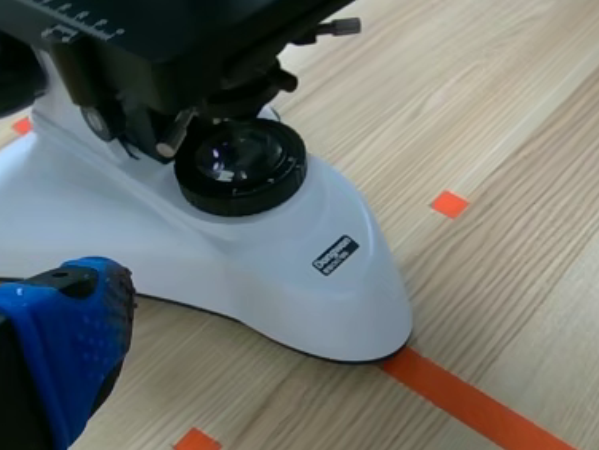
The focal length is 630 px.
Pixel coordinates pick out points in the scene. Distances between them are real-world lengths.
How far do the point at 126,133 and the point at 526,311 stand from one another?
0.234 m

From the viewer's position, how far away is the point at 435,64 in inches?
20.27

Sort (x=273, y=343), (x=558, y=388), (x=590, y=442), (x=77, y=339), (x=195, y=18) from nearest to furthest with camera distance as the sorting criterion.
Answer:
(x=77, y=339) → (x=195, y=18) → (x=590, y=442) → (x=558, y=388) → (x=273, y=343)

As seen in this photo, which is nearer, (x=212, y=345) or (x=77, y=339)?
(x=77, y=339)

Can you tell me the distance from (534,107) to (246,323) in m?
0.279

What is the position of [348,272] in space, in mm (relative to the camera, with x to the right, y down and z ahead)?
(23, 22, 294)

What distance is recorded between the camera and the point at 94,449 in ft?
0.985

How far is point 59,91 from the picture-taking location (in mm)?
340

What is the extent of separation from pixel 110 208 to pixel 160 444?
124mm

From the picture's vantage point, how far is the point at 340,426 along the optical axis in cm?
29.3

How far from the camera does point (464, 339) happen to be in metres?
0.322

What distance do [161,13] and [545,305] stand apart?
243 mm

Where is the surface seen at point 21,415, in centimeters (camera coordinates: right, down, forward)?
(-3.9, 2.7, 8.7)

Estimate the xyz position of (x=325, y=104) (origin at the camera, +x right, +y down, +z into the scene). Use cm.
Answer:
(2.1, -9.1, 49.2)

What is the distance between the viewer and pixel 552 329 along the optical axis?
0.320 meters

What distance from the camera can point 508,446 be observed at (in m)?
0.276

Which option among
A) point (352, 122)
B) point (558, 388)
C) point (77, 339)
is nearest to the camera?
point (77, 339)

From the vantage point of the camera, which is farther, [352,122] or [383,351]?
[352,122]

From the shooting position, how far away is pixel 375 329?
0.298m

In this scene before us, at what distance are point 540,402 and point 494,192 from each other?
153mm

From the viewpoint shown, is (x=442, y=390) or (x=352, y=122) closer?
(x=442, y=390)

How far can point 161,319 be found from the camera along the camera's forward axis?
35.4 centimetres

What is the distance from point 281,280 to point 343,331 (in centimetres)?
3.8
